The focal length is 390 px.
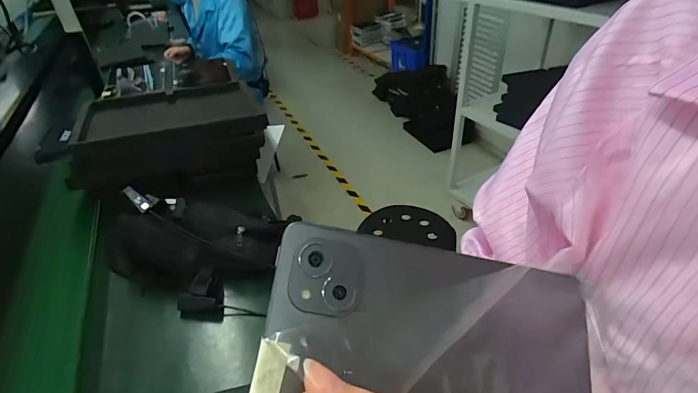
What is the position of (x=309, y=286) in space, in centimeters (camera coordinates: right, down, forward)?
(-1.8, 4.1, 17.4)

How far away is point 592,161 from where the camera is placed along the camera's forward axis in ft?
0.66

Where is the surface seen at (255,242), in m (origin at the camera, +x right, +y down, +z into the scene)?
(-0.174, 0.087, 0.723)

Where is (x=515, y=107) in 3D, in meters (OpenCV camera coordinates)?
(0.672, -0.359, 1.560)

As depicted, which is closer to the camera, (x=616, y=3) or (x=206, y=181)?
(x=206, y=181)

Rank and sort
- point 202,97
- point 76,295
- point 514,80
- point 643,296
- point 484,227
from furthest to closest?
point 514,80
point 202,97
point 76,295
point 484,227
point 643,296

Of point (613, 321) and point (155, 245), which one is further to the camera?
point (155, 245)

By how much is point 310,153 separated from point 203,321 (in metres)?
2.02

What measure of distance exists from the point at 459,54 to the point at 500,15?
34.3 cm

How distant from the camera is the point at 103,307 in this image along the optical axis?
70.1cm

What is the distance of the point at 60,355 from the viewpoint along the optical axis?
0.66m

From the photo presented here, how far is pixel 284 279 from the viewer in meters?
0.17

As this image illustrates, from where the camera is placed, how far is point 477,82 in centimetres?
225.9

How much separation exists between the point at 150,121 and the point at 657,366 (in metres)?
1.35

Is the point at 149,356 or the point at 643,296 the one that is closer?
the point at 643,296

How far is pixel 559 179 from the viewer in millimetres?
202

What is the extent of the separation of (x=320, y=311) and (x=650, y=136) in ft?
0.56

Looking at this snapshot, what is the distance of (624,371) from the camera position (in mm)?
193

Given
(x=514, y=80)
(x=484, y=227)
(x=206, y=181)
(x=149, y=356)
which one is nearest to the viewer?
(x=484, y=227)

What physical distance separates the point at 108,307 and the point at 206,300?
0.601 feet

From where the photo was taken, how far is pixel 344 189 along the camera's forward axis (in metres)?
2.29

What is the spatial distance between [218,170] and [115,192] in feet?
0.81

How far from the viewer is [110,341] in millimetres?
652
